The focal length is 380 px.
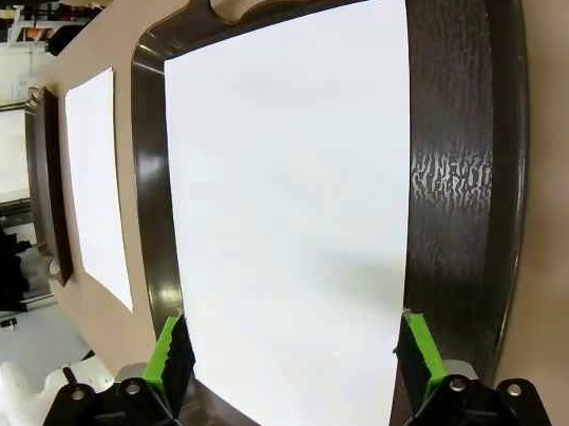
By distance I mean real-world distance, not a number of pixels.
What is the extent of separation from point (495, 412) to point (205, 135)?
0.242 m

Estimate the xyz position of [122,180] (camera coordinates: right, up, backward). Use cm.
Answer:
(-18.1, 3.6, -39.9)

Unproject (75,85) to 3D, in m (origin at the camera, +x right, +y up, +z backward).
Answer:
(-0.320, 0.193, -0.496)

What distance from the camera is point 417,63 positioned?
149 millimetres

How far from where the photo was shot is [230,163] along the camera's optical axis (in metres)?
0.249

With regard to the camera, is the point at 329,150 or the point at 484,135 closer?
the point at 484,135

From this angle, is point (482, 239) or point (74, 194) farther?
point (74, 194)

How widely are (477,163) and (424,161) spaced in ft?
0.080

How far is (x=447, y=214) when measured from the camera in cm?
15.4

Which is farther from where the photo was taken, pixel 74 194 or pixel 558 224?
pixel 74 194

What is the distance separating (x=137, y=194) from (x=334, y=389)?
0.718 ft

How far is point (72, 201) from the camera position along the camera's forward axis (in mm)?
579

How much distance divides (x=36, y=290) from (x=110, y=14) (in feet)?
14.606

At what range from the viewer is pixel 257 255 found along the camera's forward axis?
0.810 ft

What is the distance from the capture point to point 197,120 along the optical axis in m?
0.267

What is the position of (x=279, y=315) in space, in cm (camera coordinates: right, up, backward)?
(-0.4, -6.7, -24.2)

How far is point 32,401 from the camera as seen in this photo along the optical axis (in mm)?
725

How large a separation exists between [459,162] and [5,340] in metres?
4.902

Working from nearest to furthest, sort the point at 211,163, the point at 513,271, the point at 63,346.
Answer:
the point at 513,271 < the point at 211,163 < the point at 63,346

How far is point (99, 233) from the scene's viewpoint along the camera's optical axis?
1.609 feet

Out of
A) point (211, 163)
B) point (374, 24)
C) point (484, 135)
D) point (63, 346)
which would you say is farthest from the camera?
point (63, 346)

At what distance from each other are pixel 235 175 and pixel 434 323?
0.501ft

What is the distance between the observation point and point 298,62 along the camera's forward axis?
0.638 feet
